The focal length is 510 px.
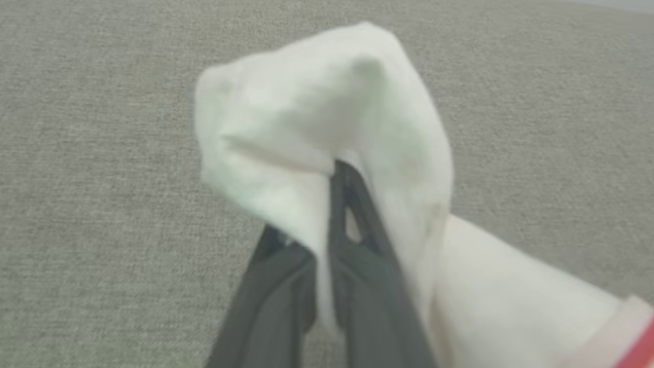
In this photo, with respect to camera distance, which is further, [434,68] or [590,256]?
[434,68]

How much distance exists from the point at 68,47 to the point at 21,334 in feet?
0.481

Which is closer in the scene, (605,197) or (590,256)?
(590,256)

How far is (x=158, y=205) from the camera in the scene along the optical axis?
0.595 ft

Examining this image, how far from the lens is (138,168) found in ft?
0.628

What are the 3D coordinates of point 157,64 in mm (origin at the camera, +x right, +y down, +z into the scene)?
(-80, -57, 237)

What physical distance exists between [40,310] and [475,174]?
0.532 feet

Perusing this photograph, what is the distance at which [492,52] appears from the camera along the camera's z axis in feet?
0.951

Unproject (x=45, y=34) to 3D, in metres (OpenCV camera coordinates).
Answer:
(-0.139, -0.074, 0.246)

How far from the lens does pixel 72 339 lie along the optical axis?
0.147 m

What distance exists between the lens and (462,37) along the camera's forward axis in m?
0.299

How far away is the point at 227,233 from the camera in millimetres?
176

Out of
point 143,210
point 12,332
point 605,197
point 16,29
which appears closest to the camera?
point 12,332

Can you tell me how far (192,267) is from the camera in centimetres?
16.6

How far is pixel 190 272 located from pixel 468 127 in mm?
139

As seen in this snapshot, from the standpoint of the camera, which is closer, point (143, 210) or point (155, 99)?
point (143, 210)

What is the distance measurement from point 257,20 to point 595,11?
256mm

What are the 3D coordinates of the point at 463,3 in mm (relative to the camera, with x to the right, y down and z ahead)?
(94, -126, 338)

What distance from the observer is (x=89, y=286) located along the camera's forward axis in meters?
0.158

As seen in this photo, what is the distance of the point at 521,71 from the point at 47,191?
23.8cm

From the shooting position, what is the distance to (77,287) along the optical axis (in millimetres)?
157

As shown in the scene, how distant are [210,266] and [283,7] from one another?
18.8 cm

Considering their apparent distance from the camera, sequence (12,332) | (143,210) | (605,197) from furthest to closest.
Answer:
(605,197)
(143,210)
(12,332)
